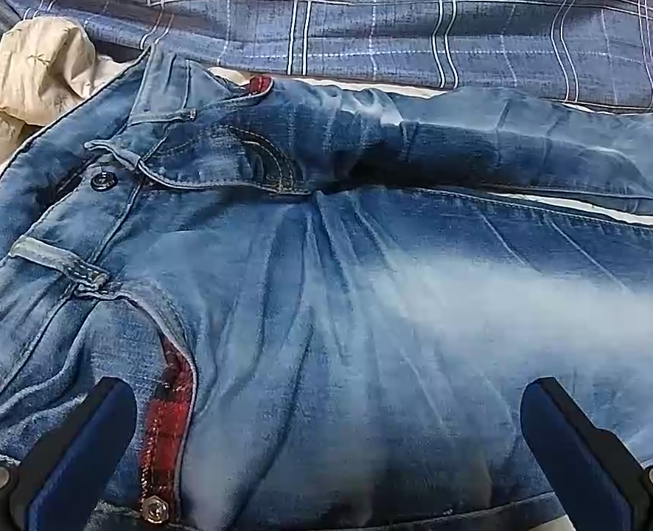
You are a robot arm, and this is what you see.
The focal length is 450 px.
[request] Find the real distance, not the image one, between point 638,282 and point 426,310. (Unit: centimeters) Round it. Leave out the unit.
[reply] 17
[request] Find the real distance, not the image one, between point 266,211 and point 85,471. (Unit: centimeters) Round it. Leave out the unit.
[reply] 21
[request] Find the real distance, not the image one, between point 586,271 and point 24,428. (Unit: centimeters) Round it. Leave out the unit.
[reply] 32
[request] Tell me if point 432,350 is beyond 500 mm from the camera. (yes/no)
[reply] no
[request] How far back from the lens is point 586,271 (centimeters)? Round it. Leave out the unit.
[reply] 26
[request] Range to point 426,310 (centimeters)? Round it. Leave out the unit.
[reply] 23
